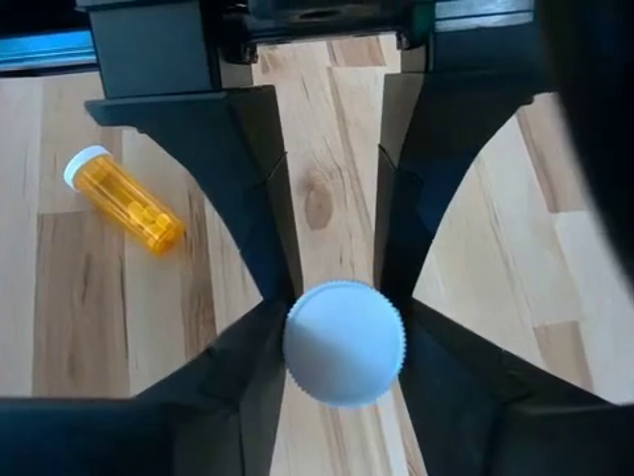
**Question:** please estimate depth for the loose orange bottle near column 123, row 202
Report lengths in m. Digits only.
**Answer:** 0.219

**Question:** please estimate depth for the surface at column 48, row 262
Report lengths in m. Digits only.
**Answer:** 0.214

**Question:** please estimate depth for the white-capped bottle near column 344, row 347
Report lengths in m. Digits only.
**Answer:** 0.089

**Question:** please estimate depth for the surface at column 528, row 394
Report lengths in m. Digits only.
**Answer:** 0.061

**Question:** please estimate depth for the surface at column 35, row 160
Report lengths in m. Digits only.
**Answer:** 0.231

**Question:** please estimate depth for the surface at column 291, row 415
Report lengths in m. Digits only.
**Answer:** 0.212

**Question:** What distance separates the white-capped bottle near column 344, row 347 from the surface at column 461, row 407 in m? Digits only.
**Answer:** 0.027

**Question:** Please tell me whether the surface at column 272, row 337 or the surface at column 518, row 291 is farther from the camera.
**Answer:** surface at column 518, row 291

